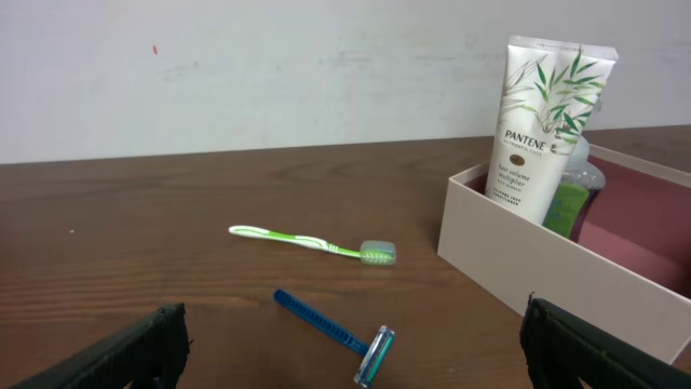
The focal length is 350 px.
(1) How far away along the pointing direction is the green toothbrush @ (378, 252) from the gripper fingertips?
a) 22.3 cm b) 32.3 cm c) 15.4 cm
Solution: a
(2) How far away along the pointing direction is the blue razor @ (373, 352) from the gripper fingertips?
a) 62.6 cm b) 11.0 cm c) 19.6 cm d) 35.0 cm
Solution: b
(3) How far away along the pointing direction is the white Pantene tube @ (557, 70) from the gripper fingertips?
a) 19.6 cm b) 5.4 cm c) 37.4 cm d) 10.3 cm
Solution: a
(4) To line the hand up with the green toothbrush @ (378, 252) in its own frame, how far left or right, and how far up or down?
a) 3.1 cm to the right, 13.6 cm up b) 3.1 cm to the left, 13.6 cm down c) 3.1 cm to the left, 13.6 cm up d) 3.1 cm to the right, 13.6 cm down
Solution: d
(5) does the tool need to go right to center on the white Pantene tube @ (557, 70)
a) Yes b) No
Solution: a
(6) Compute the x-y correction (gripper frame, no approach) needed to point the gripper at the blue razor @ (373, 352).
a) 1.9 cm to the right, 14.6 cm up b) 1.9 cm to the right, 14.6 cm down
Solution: b
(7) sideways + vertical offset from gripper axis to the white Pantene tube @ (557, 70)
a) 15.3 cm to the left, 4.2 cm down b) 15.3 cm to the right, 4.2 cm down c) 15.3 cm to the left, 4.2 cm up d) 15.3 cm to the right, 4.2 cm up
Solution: d
